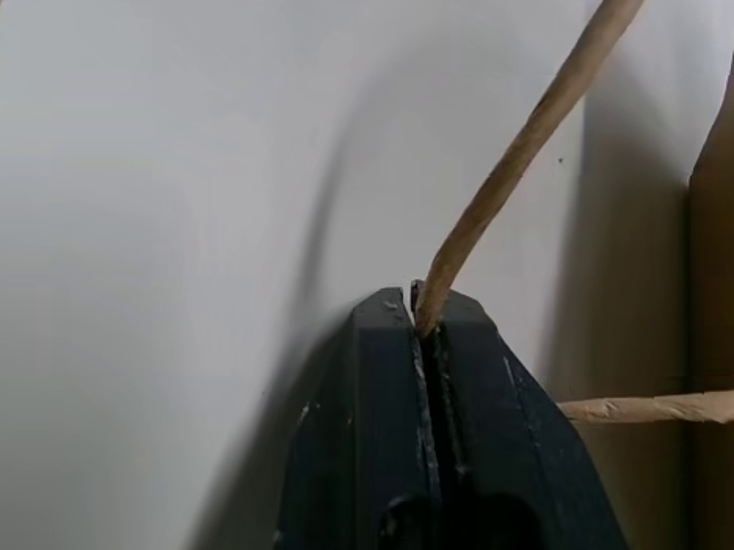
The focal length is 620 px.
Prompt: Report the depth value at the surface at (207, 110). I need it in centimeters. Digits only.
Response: 8.5

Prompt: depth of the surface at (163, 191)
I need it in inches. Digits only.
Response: 3.1

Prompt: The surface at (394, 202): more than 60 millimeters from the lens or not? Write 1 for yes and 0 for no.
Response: 1

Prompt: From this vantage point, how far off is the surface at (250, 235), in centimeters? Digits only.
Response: 8.7

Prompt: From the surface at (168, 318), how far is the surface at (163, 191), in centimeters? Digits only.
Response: 1.6

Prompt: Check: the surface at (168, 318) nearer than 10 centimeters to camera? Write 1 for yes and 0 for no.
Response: 1

